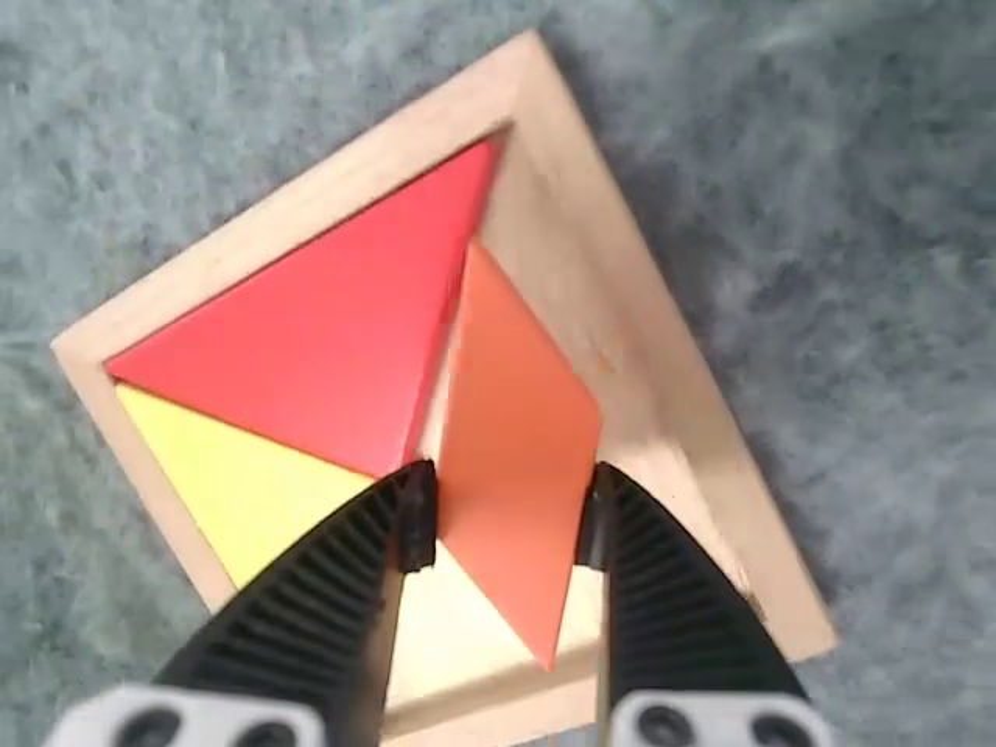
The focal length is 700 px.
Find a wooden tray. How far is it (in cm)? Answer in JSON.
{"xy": [298, 226], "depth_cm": 13.3}
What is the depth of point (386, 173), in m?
0.127
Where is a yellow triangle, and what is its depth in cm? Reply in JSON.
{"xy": [235, 469], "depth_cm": 14.9}
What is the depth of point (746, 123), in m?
0.119
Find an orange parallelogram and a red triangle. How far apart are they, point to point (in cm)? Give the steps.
Orange parallelogram: at (514, 444), depth ≈ 11.3 cm
Red triangle: at (329, 333), depth ≈ 13.6 cm
Gap across the image ≈ 4.1 cm
Depth gap = 13.6 - 11.3 = 2.3 cm
Distance = √(gap across the image² + depth gap²) = √(4.1² + 2.3²) = 4.7 cm
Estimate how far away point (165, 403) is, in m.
0.148
